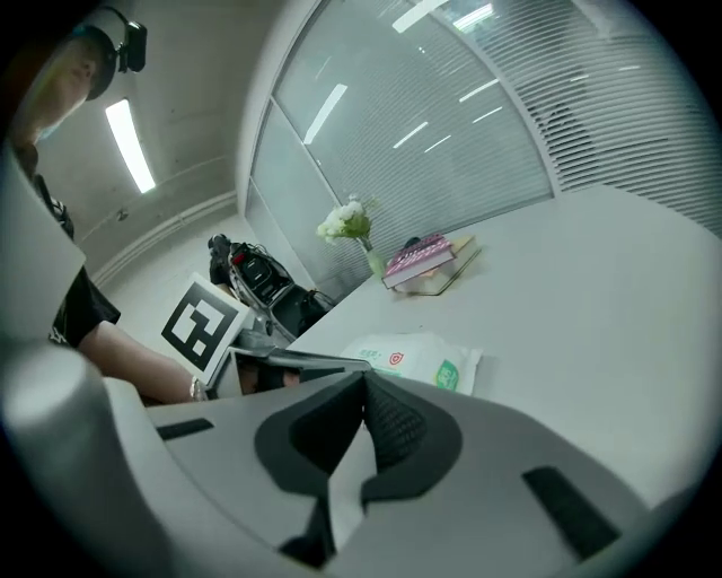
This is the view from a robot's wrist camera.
The pack located at 416,360: more than 0.21 m from the lens or not? Answer: Nope.
Distance, the pack located at 416,360 to the surface at 360,357? Answer in a sentence. Answer: I get 0.074 m.
Q: distance between the surface at 451,304 and the surface at 478,241? Tell me briefly. Answer: About 0.323 m, straight-line.
